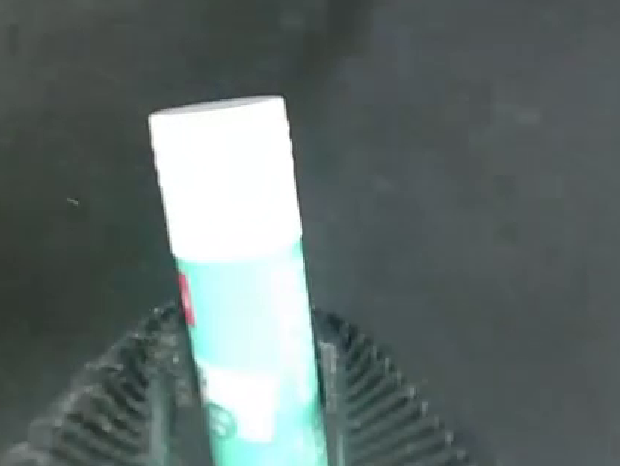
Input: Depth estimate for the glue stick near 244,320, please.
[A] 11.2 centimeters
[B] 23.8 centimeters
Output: A
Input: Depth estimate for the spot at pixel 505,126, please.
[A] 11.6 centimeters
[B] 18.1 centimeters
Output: B
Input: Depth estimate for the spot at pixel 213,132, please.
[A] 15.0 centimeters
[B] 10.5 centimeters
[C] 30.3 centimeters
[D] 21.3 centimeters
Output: B
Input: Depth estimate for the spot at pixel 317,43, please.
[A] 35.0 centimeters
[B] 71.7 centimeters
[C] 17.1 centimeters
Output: C
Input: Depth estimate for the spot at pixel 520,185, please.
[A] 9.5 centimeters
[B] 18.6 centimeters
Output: B
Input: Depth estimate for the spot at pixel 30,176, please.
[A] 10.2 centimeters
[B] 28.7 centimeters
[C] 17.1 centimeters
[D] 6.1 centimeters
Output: C
